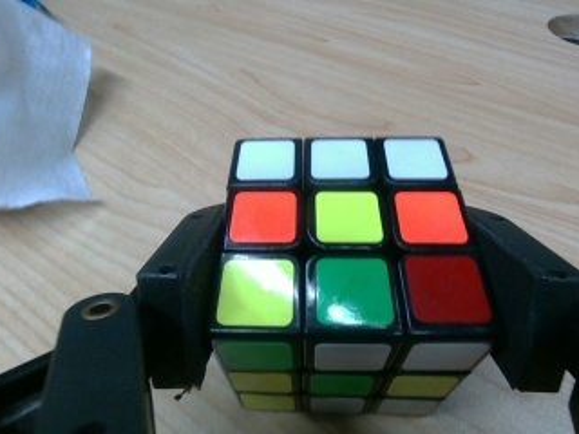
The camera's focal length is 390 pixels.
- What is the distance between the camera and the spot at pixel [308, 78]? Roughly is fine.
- It's roughly 23 centimetres from the lens.
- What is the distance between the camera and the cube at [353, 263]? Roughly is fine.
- It's roughly 8 centimetres from the lens.
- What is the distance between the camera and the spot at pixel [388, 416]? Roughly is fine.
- It's roughly 11 centimetres from the lens.
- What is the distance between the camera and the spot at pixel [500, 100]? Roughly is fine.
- It's roughly 21 centimetres from the lens.
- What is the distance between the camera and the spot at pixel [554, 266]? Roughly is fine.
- It's roughly 7 centimetres from the lens.
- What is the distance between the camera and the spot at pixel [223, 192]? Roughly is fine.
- It's roughly 17 centimetres from the lens.
